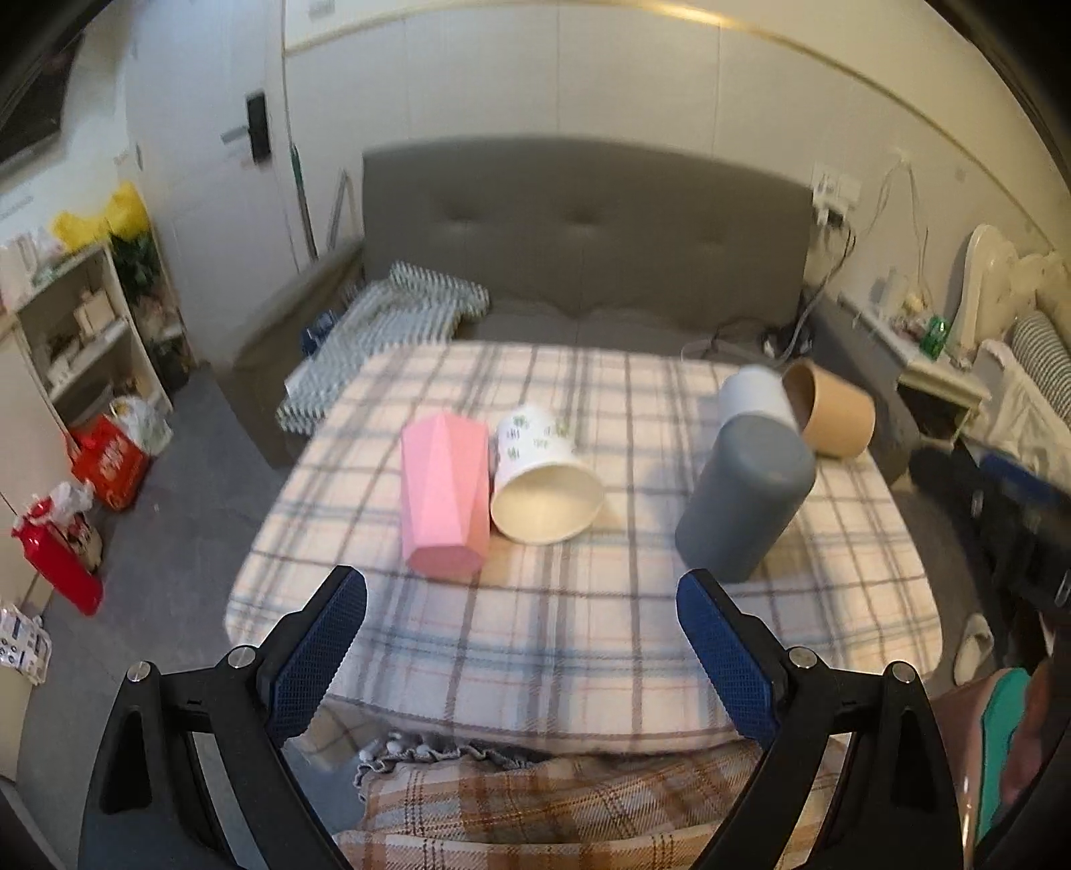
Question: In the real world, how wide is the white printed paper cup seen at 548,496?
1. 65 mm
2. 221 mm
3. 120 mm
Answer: 1

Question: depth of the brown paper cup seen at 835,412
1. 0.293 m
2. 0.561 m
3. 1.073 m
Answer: 1

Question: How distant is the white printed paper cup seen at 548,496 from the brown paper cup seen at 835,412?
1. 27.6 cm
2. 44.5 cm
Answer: 1

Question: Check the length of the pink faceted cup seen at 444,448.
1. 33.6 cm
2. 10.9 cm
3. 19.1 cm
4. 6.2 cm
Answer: 2

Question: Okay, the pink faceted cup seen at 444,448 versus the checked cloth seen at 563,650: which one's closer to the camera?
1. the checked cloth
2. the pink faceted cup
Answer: 1

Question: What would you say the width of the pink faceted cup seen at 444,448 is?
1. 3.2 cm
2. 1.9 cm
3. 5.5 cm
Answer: 3

